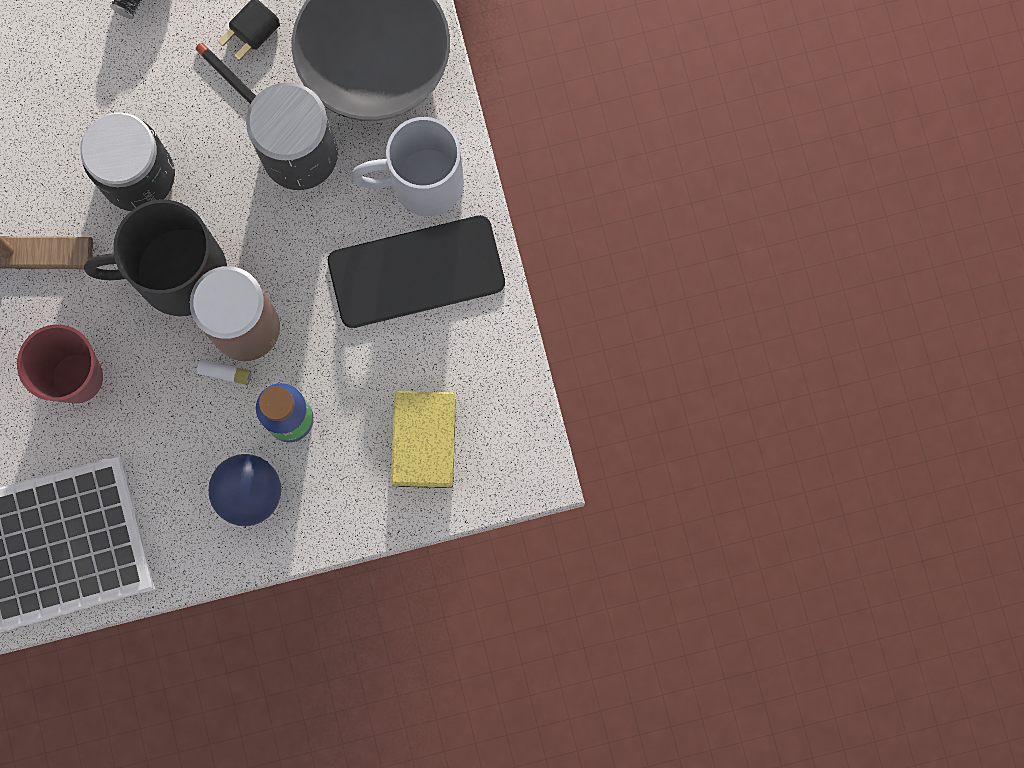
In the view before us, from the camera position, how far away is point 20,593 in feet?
5.620

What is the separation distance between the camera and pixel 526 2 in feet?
9.198

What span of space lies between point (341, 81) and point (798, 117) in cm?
114.1

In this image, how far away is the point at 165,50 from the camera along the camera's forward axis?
1815 mm

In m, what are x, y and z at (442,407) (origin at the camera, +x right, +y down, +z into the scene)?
(-0.065, 0.022, 1.729)

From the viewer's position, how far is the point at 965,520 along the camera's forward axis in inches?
105.12

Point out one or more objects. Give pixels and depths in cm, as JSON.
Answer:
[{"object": "ball", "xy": [244, 490], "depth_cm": 167.6}, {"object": "bottle", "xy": [284, 412], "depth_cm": 165.4}]

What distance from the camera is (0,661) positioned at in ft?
8.677

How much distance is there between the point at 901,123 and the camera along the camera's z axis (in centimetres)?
276.9

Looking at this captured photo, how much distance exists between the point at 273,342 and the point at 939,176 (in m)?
1.350

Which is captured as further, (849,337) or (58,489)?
(849,337)

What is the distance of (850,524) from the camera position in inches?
105.12

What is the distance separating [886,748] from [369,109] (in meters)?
1.319

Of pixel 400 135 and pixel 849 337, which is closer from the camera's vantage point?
pixel 400 135

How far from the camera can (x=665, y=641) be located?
8.675 feet

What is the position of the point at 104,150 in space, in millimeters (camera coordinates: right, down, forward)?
(-374, -214, 1700)

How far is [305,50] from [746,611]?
3.958ft

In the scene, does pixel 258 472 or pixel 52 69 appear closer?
pixel 258 472
